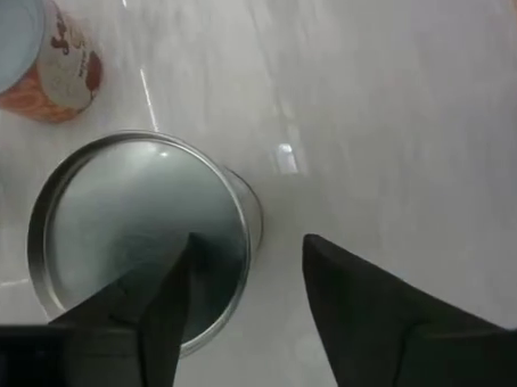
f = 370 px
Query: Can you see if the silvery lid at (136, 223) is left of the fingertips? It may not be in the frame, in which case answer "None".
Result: yes
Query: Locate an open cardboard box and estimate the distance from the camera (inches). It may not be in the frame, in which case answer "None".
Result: None
